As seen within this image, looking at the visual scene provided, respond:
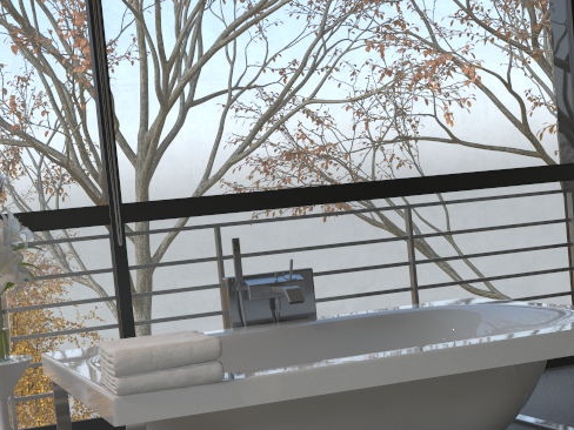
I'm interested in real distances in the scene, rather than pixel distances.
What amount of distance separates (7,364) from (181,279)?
2414 mm

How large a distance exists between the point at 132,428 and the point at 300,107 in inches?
612

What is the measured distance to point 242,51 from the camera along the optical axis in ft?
22.4

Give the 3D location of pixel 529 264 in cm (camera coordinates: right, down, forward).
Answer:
(170, 36, 745)

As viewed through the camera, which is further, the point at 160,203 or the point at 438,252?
the point at 438,252

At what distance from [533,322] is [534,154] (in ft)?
54.3

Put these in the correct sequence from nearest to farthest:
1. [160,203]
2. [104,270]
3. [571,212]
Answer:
[160,203]
[104,270]
[571,212]

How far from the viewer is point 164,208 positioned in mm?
4888

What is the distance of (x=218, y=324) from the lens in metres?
6.43

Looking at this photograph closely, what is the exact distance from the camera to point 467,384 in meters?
3.52

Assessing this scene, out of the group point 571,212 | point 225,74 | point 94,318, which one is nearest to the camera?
point 94,318

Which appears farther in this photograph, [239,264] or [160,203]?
[160,203]

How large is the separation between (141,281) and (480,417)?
14705mm

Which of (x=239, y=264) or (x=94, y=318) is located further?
(x=94, y=318)

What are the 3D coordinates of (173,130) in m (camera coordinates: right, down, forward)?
(-2.00, -1.48, 18.41)

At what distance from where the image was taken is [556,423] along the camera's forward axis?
4318 mm

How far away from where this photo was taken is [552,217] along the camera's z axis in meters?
7.77

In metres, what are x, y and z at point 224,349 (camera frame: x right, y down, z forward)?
(-0.25, 0.54, 4.16)

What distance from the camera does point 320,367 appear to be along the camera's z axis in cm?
308

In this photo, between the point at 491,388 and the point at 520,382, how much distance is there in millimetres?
135

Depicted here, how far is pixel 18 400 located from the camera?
7545 mm

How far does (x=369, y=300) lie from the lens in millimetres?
6847

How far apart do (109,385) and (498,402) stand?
4.62 ft
